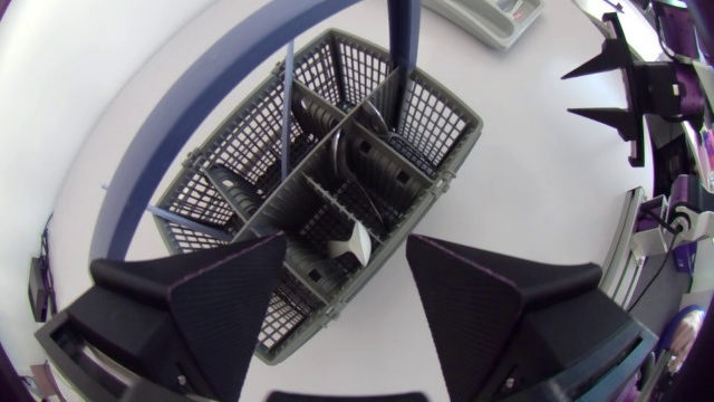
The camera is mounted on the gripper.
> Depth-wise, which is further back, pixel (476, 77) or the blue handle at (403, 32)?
pixel (476, 77)
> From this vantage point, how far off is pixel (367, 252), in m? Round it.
~0.13m
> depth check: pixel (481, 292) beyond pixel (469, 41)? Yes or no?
no
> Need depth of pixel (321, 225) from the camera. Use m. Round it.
~0.26m
